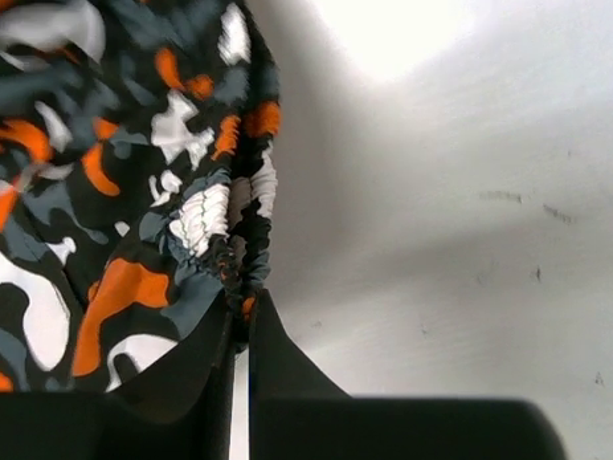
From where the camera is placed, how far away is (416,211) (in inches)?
8.73

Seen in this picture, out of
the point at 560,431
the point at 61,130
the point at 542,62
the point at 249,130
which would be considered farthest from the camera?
the point at 560,431

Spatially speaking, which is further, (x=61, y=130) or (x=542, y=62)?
(x=61, y=130)

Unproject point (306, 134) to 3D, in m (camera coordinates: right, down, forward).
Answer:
(0.000, -0.040, 0.221)

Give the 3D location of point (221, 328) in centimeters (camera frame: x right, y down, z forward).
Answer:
(-1.8, 2.1, 10.9)

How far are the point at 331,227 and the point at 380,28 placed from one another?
0.08 m

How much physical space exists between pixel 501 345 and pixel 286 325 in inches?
3.93

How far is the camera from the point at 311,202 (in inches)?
9.14

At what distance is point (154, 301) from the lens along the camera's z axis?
0.17 meters

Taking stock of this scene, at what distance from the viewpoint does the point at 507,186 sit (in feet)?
0.69

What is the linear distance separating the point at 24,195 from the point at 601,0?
23.8cm

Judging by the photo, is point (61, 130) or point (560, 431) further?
point (560, 431)

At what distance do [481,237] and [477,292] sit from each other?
2.5 cm

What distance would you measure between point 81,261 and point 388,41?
153 mm

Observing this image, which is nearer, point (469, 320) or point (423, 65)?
point (423, 65)

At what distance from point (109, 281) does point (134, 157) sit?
0.171ft

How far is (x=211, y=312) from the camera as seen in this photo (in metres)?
0.12

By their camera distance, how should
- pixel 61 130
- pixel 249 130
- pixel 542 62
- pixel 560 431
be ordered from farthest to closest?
pixel 560 431 > pixel 61 130 > pixel 542 62 > pixel 249 130

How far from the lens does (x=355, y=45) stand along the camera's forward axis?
203 mm

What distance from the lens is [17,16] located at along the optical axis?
0.592 ft

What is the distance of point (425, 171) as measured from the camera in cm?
21.5

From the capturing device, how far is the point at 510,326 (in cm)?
23.1

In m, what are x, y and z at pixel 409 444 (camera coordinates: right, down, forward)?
(0.006, 0.013, 0.032)
